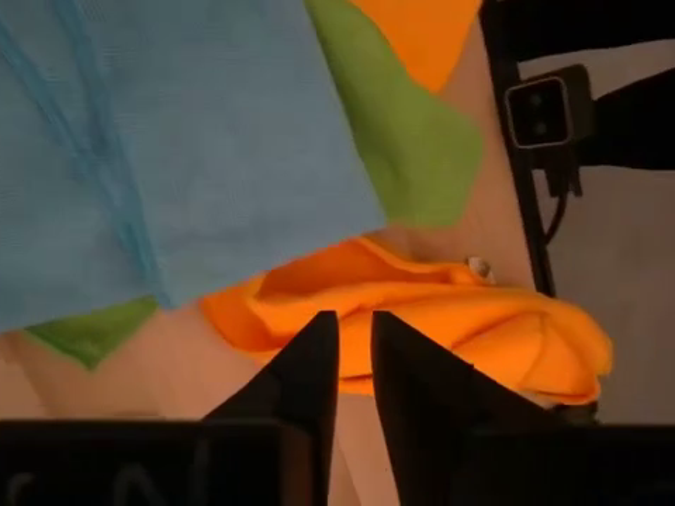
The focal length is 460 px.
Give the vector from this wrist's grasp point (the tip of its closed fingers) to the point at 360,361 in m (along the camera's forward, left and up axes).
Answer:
(0.151, -0.007, -0.042)

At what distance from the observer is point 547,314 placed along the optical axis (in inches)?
12.38

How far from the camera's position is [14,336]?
20.9 centimetres

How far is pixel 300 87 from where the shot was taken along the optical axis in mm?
202

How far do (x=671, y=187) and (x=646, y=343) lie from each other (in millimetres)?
665

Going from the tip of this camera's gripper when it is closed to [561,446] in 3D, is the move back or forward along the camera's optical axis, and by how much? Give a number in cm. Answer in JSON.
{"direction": "back", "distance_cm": 7.1}

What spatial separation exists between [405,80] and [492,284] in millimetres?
169

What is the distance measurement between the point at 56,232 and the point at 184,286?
0.051m

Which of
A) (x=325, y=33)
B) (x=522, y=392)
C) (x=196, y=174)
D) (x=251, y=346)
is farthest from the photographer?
(x=522, y=392)

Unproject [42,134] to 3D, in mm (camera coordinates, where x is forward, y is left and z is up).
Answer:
(154, 103, 41)

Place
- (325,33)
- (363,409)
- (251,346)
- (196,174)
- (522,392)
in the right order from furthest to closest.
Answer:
1. (522,392)
2. (363,409)
3. (251,346)
4. (325,33)
5. (196,174)

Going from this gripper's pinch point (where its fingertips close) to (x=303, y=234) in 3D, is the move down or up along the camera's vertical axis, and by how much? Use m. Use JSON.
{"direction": "up", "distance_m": 0.029}

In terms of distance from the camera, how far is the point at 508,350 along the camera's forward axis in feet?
0.947

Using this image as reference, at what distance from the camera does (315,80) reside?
207mm

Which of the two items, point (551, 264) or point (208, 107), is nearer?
point (208, 107)

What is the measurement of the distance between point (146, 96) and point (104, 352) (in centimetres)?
12.9

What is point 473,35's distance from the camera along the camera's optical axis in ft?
1.036

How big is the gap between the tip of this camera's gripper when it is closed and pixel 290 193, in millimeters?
105

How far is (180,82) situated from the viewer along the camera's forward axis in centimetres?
17.4

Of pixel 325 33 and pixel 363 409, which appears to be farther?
pixel 363 409

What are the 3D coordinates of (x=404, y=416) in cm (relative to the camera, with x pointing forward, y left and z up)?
(7.8, -1.1, -2.8)

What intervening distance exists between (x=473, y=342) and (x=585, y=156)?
158mm

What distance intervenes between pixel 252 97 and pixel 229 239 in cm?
6.0

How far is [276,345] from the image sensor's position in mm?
244

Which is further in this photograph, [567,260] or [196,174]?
[567,260]

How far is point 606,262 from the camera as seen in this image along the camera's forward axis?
1787 mm

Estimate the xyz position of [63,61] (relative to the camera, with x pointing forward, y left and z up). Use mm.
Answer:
(157, 97, 68)
